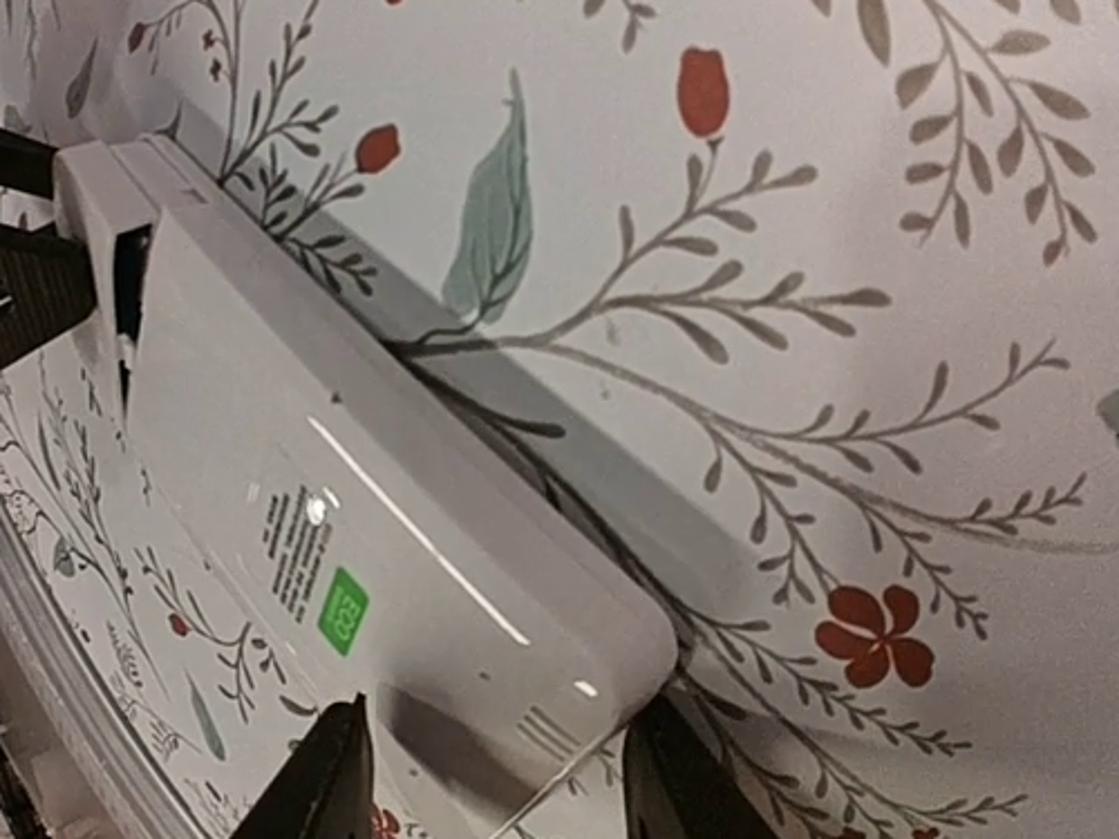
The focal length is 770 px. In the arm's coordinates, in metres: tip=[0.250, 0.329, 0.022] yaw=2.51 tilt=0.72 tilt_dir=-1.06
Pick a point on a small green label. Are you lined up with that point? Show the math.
Small green label: at (345, 602)
Spot straight below the gripper: (496, 735)
Error right in the image ≈ -0.020 m
Error up in the image ≈ 0.017 m
Image right, in the arm's axes = (cos(yaw), sin(yaw)) = (cos(2.51), sin(2.51)) = (-0.807, 0.590)
Image up, in the arm's axes = (-sin(yaw), cos(yaw)) = (-0.590, -0.807)
Move = error right · image right + error up · image up = -0.020 · (-0.807, 0.590) + 0.017 · (-0.590, -0.807) = (0.006, -0.026) m
Target = tip + move = (0.250, 0.329) + (0.006, -0.026) = (0.256, 0.303) m
Length of the move = √(0.006² + (-0.026)²) = 0.027 m
Lined up (within 0.02 m)? 0.027 ≥ 0.02, so no
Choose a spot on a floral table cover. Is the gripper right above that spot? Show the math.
Floral table cover: at (744, 148)
Spot straight below the gripper: (496, 735)
Error right in the image ≈ 0.026 m
Error up in the image ≈ 0.073 m
Image right, in the arm's axes = (cos(yaw), sin(yaw)) = (cos(2.51), sin(2.51)) = (-0.807, 0.590)
Image up, in the arm's axes = (-sin(yaw), cos(yaw)) = (-0.590, -0.807)
Move = error right · image right + error up · image up = 0.026 · (-0.807, 0.590) + 0.073 · (-0.590, -0.807) = (-0.064, -0.044) m
Target = tip + move = (0.250, 0.329) + (-0.064, -0.044) = (0.186, 0.285) m
Length of the move = √((-0.064)² + (-0.044)²) = 0.078 m
Lined up (within 0.02 m)? 0.078 ≥ 0.02, so no
